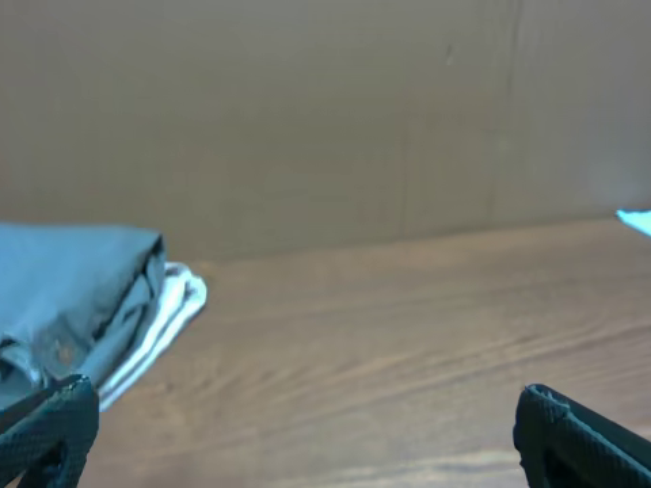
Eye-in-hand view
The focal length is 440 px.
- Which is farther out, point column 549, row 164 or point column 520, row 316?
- Point column 549, row 164
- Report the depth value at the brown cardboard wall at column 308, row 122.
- 22.5in
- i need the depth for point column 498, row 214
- 27.3in
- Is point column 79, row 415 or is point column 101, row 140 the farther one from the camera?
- Point column 101, row 140
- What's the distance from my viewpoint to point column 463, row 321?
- 19.1in
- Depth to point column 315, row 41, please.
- 20.7in
